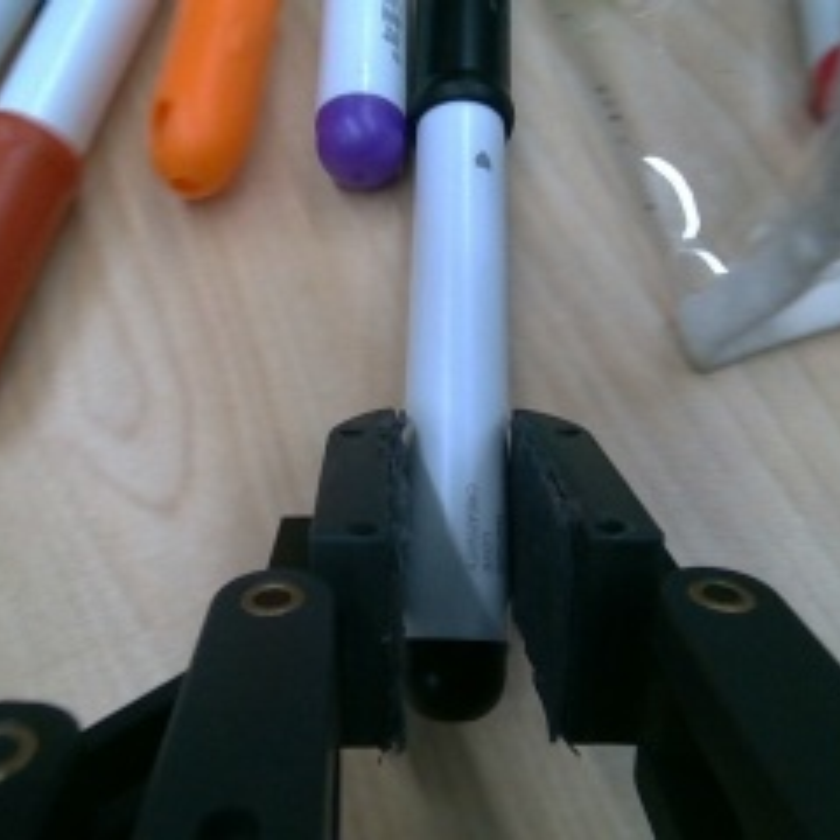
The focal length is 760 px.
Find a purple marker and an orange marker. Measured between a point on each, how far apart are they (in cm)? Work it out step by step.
Purple marker: pixel (362, 131), depth ≈ 12.4 cm
Orange marker: pixel (215, 92), depth ≈ 12.3 cm
Difference across the image ≈ 2.4 cm
Depth difference = 12.4 - 12.3 = 0.1 cm
Distance = sqrt(difference across the image^2 + depth difference^2) = sqrt(2.4^2 + 0.1^2) = 2.4 cm
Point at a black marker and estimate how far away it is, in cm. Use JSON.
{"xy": [456, 351], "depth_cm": 9.3}
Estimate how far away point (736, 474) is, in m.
0.12
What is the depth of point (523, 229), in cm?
13.1
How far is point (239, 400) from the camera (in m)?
0.12
